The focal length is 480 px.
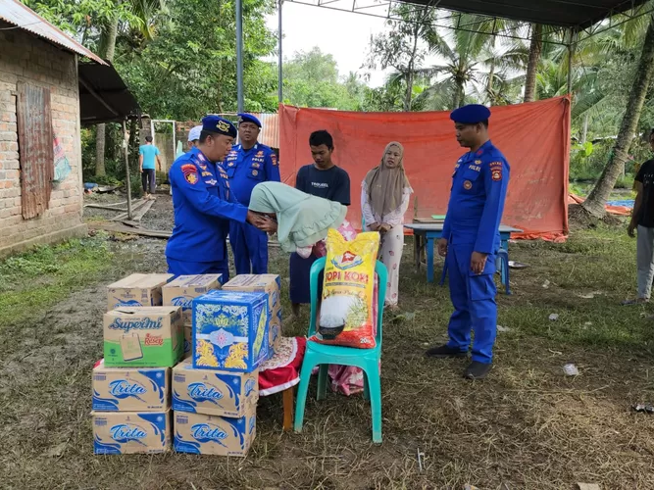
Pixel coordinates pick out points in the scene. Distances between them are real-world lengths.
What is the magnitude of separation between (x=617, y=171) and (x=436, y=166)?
4.46 m

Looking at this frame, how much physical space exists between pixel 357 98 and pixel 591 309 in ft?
151

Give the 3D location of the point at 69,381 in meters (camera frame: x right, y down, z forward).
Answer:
(-1.72, 0.91, 3.20)

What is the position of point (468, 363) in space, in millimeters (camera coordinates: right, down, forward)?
(1042, 873, 3595)

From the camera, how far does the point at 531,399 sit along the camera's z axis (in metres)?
3.08

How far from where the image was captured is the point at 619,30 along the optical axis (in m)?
17.6

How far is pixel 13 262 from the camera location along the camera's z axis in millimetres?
5956

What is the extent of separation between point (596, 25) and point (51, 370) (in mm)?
8821

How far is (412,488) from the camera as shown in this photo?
2.23 metres

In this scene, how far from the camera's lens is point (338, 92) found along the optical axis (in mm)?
44367

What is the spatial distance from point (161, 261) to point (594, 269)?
19.3 feet

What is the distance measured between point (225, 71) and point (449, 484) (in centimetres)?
1676

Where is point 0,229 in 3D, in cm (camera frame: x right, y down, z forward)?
(-415, -19, 608)

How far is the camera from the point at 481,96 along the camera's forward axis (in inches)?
837

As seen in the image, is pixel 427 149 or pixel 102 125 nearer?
pixel 427 149

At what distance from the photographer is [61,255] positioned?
681cm

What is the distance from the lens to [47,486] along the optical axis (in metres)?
2.17

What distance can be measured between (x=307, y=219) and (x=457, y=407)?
146 centimetres

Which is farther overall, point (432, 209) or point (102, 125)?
point (102, 125)

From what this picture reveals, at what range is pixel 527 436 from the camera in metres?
2.66

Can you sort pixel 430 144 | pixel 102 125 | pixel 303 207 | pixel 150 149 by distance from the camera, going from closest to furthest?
pixel 303 207, pixel 430 144, pixel 150 149, pixel 102 125

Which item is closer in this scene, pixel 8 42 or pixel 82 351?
pixel 82 351

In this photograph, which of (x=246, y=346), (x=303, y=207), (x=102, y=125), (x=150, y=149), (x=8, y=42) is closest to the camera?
(x=246, y=346)
